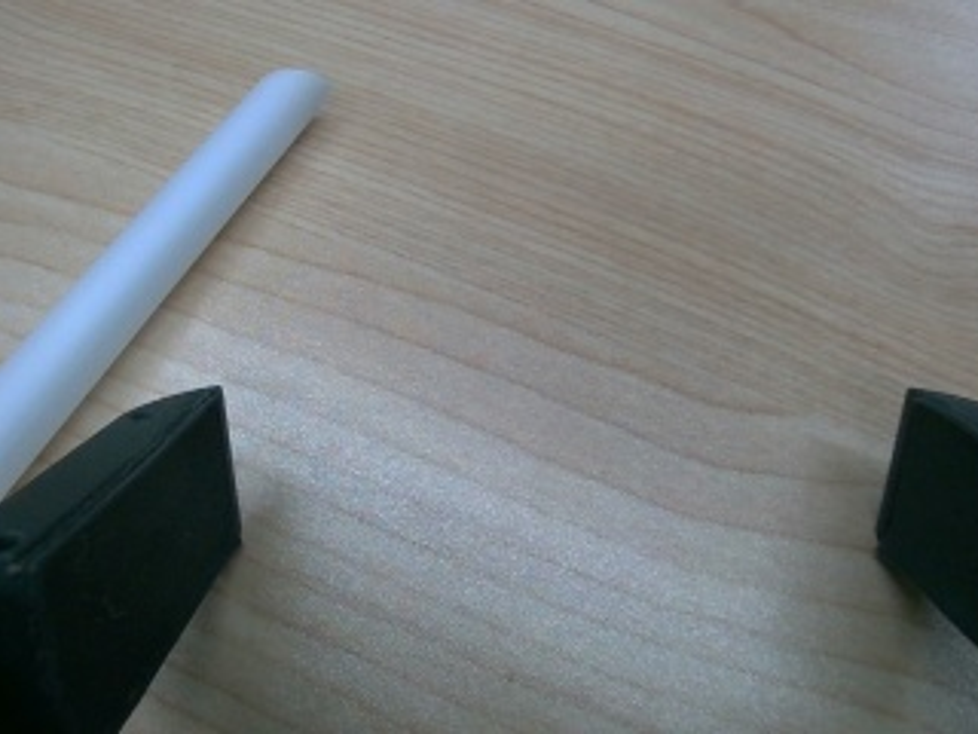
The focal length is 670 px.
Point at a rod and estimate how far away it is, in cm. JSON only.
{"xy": [111, 322], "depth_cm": 10.6}
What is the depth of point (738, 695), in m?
0.088
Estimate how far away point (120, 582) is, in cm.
6.1
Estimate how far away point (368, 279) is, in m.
0.118
